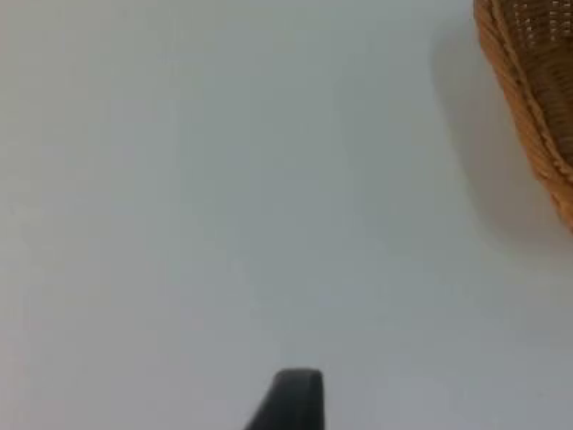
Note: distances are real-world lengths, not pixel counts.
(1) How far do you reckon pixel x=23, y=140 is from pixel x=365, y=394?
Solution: 10.7 in
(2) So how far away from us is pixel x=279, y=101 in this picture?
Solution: 22.0 in
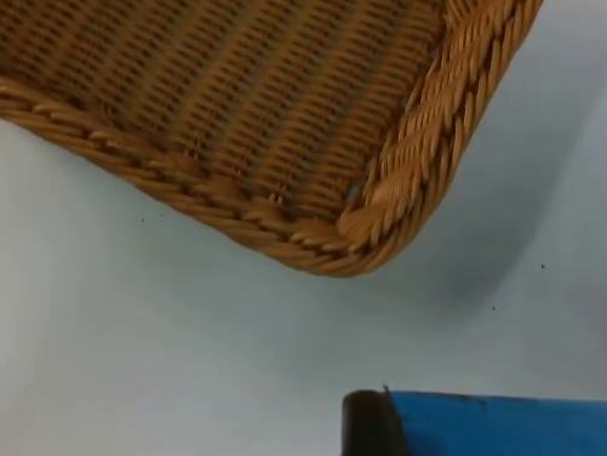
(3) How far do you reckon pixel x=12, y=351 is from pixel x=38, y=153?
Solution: 3.8 in
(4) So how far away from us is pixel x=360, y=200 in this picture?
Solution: 13.2 in
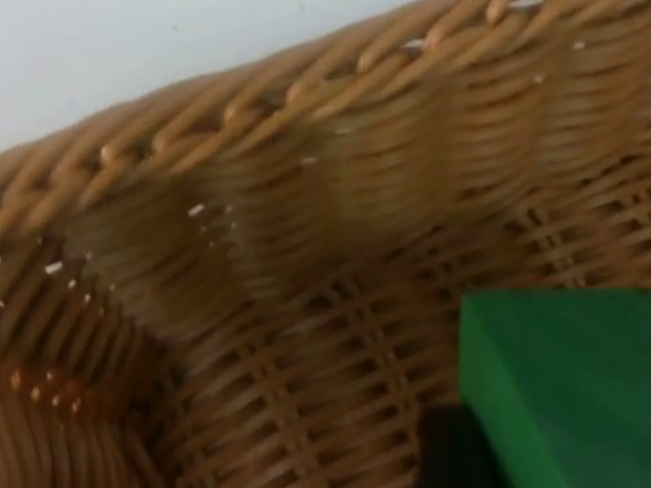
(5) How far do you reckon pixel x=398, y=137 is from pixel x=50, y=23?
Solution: 4.1 in
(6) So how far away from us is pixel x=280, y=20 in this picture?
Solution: 8.1 in
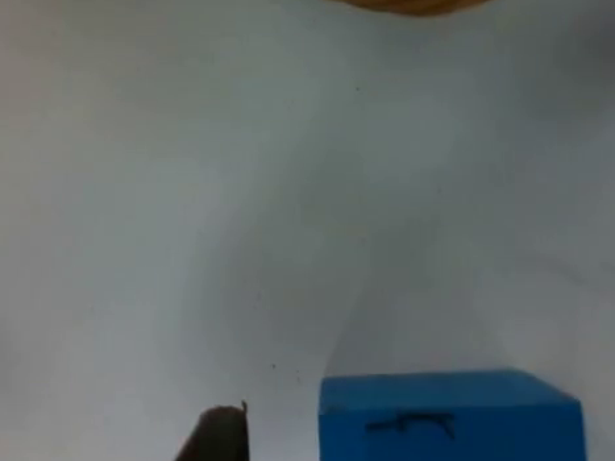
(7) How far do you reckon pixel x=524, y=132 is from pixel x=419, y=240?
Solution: 1.5 in
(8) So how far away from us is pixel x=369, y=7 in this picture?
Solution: 5.8 in
